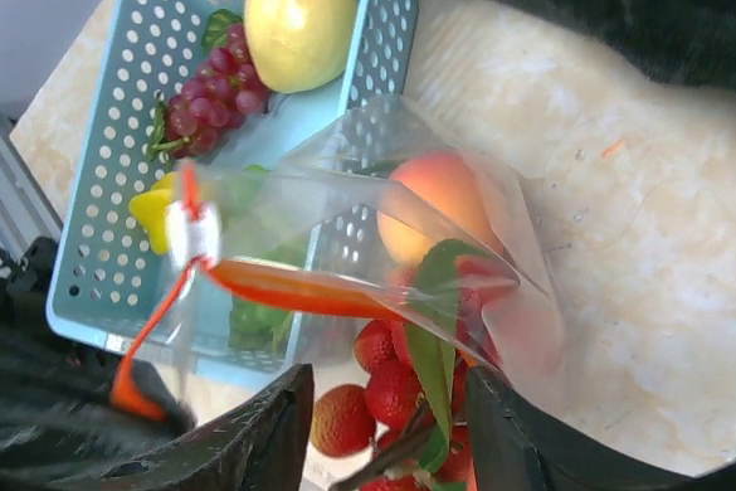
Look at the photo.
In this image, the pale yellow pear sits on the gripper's left.
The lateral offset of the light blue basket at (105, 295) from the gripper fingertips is twenty-two centimetres left.
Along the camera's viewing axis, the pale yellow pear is thirty-two centimetres out.
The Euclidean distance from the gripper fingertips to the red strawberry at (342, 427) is ten centimetres.
